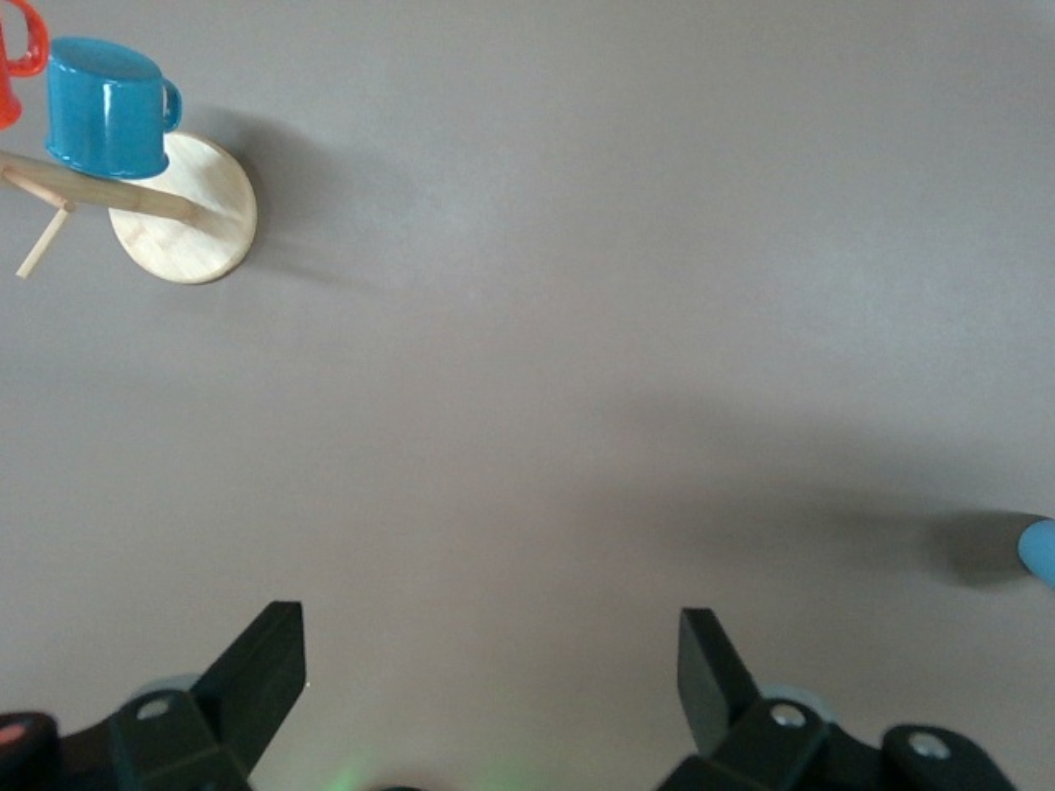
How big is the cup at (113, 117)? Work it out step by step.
True span: about 9.0 cm
Endpoints: (112, 176), (115, 43)
Span in the image = sqrt((115 - 112)^2 + (176 - 43)^2) = 133 px
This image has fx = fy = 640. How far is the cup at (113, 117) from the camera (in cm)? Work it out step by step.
Depth = focal length * true span / span in the image = 640 * 9.0 / 133 = 43.3 cm
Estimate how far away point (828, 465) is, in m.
0.612
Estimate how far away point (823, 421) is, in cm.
60.4
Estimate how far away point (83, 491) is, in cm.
63.1
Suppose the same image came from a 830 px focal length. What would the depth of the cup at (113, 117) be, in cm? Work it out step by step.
Depth = focal length * true span / span in the image = 830 * 9.0 / 133 = 56.2 cm
